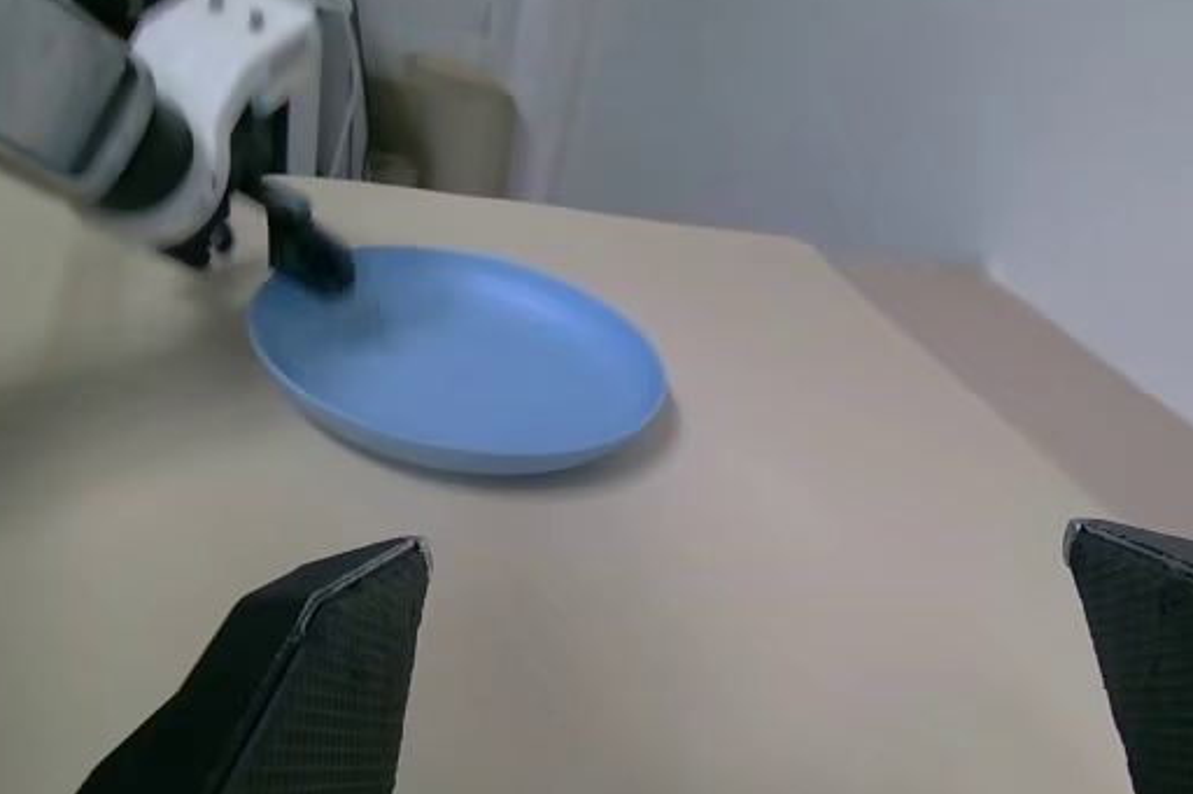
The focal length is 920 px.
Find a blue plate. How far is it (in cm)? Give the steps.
Location: (469, 364)
Edge pixels: (251, 328), (662, 396)
Span in the image = √((662 − 251)² + (396 − 328)²) = 417 px
True span ≈ 18.7 cm
Distance = focal length × true span ÷ span in the image = 920 × 18.7 ÷ 417 = 41.3 cm
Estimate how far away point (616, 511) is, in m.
0.393
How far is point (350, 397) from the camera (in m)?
0.388
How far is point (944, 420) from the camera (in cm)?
55.7
